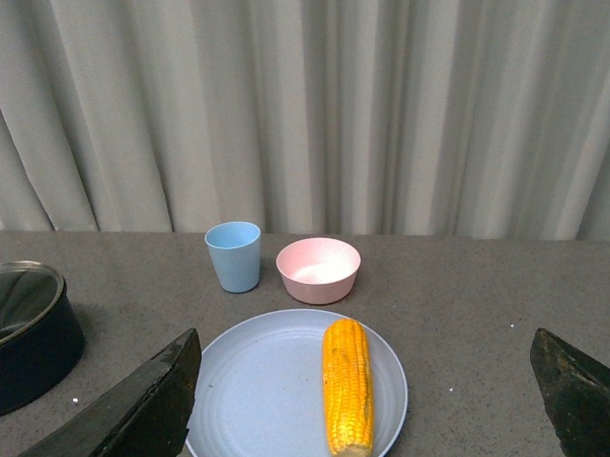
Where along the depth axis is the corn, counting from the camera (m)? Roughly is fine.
~0.38 m.
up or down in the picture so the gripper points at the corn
Down.
